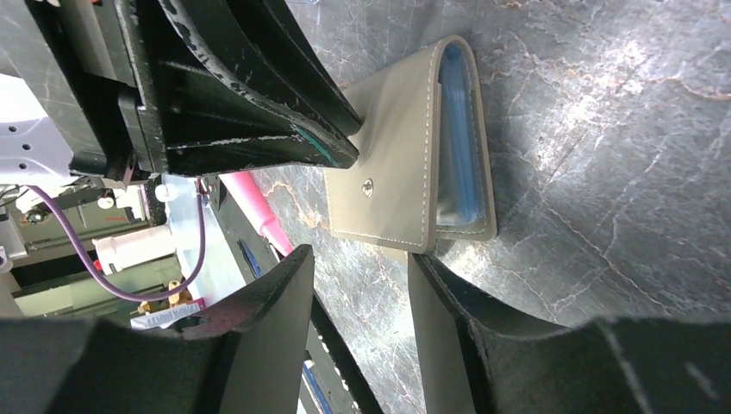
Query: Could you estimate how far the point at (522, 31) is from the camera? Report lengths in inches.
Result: ~4.7 in
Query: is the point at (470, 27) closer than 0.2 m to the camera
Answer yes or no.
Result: yes
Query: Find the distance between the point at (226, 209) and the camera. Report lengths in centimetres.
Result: ~44.8 cm
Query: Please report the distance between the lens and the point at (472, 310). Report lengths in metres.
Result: ~0.081 m
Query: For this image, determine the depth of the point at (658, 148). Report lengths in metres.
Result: ~0.097 m
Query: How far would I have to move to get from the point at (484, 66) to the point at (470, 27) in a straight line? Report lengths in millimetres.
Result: ~16 mm
